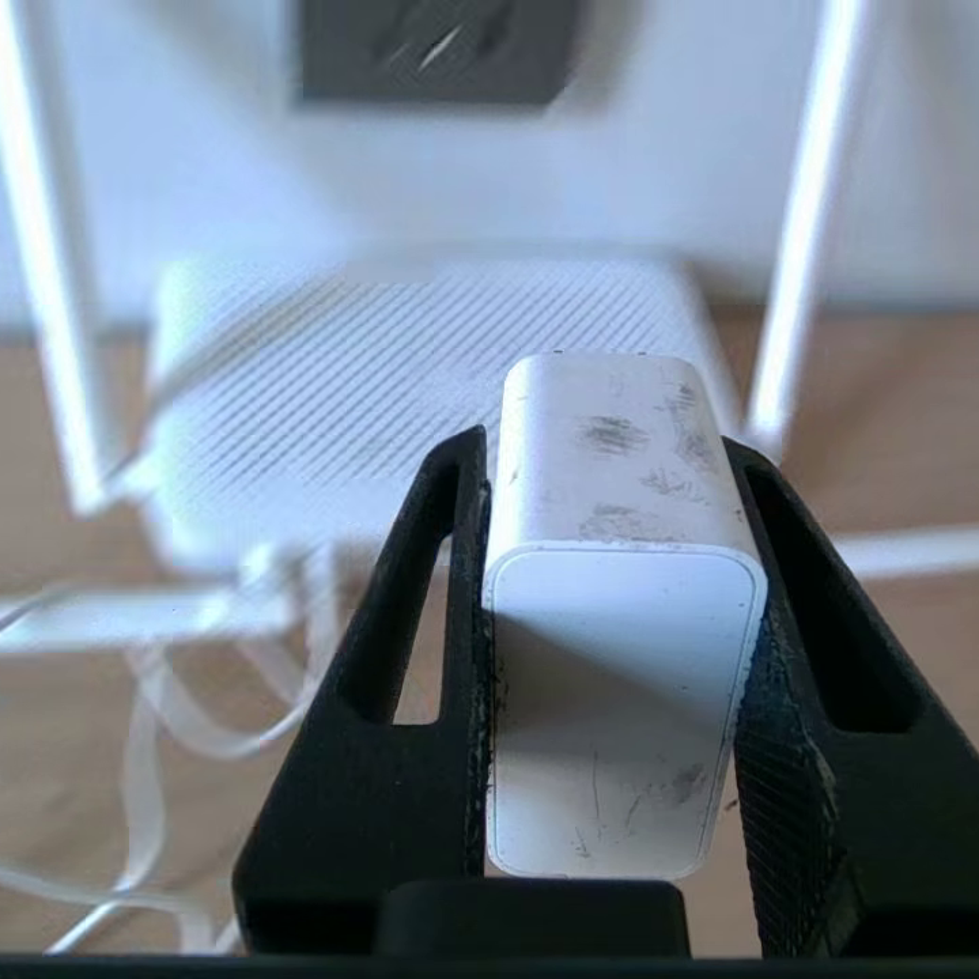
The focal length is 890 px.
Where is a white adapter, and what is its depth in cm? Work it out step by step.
Position in the image: (626, 586)
Edge pixels: (491, 612), (759, 619)
Size in the image = √((759 - 491)² + (619 - 612)²) = 268 px
Real size ≈ 2.8 cm
Depth = focal length · real size / size in the image = 890 · 2.8 / 268 = 9.3 cm
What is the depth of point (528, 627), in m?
0.09
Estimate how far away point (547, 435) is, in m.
0.10
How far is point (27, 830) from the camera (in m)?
0.27
